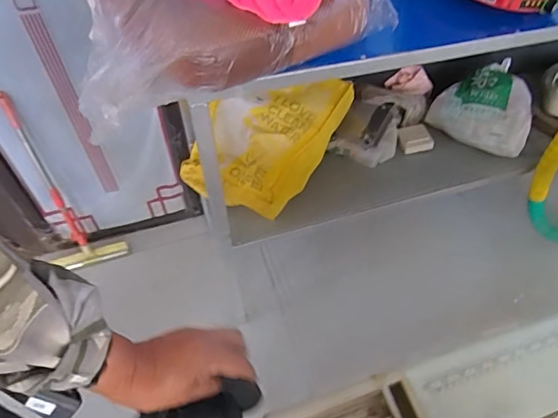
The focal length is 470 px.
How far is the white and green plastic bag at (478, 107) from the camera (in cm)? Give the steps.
Endpoints: (424, 118), (532, 118)
True size ≈ 31.3 cm
Size in the image = 532 − 424 = 108 px
Depth = focal length × true size / size in the image = 470 × 31.3 / 108 = 136.2 cm
